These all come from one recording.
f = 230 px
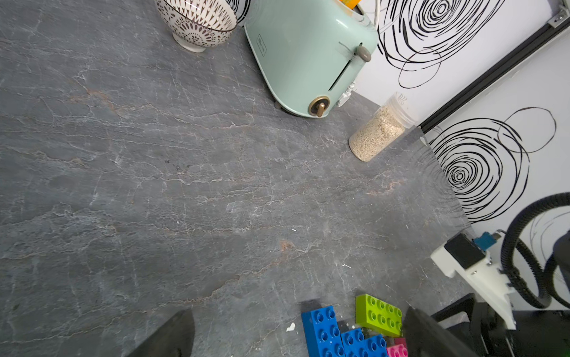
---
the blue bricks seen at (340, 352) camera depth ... 22.1 centimetres
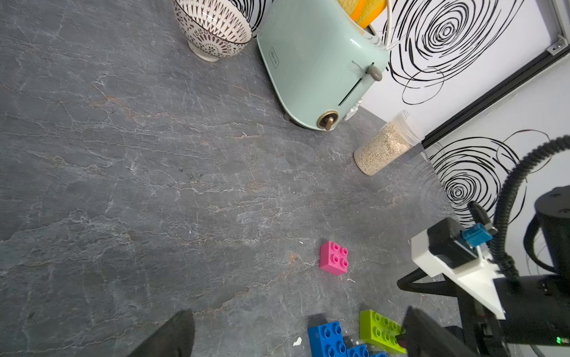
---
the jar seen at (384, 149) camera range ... 43.1 centimetres
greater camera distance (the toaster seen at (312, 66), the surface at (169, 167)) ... the toaster seen at (312, 66)
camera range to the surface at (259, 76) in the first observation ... 43.4 centimetres
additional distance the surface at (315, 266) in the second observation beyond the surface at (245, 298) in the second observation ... 6.4 centimetres
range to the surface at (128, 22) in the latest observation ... 32.8 centimetres
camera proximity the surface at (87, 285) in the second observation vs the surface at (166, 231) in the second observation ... the surface at (87, 285) in the second observation
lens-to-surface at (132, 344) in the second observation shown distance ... 16.8 centimetres
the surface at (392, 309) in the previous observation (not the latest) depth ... 28.1 centimetres
